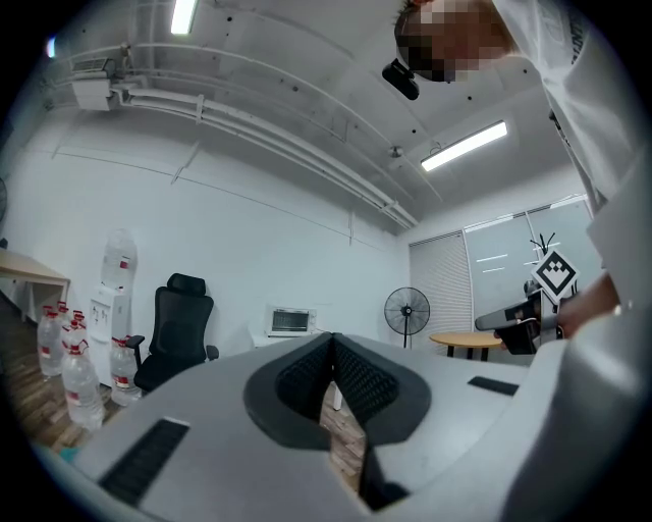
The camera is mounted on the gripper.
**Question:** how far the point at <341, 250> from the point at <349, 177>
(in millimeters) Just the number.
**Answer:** 1062

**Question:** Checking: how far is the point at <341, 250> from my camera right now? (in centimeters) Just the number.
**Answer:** 230.3

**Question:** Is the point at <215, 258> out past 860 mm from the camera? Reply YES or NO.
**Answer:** YES.

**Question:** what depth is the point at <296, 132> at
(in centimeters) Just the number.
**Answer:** 209.2

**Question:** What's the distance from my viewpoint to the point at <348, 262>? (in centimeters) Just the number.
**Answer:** 234.1

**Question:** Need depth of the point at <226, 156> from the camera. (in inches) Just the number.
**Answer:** 60.6

